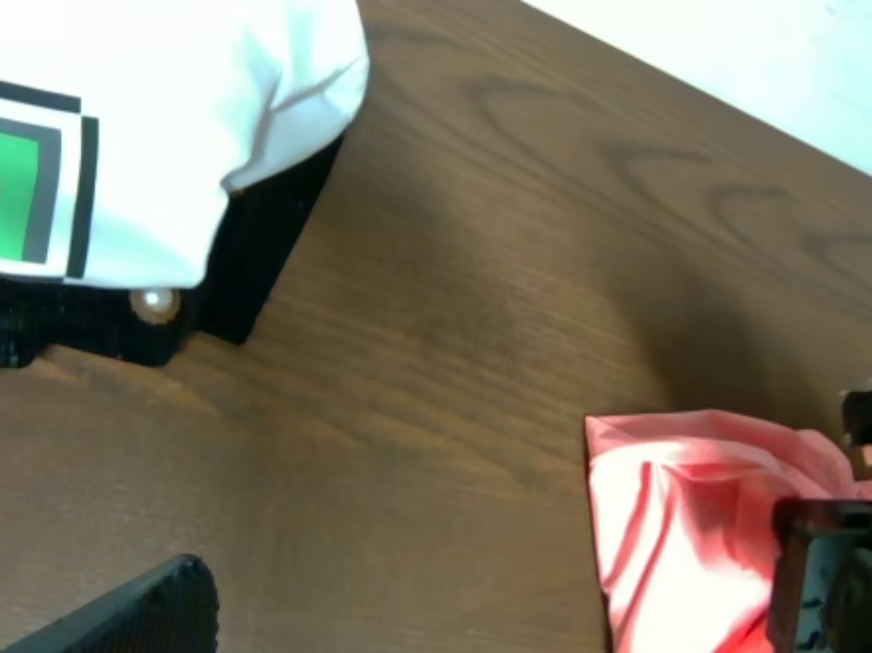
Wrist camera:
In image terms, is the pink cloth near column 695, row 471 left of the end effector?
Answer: No
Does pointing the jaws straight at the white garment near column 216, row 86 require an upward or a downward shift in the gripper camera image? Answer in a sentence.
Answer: For the jaws to point directly at the white garment, the camera frame direction is up.
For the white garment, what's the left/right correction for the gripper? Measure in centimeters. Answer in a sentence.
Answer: The left-right offset of the white garment with respect to the end effector is 12.0 centimetres to the left.
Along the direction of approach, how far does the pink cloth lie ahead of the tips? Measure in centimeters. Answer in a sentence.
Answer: The approach depth from the fingertips to the pink cloth is about 23.2 centimetres.
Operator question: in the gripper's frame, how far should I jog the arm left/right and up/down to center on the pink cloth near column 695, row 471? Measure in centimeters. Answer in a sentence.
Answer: The alignment correction needed for the pink cloth near column 695, row 471 in gripper coordinates is 10.7 centimetres to the right and 14.9 centimetres down.
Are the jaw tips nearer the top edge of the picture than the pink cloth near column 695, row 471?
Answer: No.
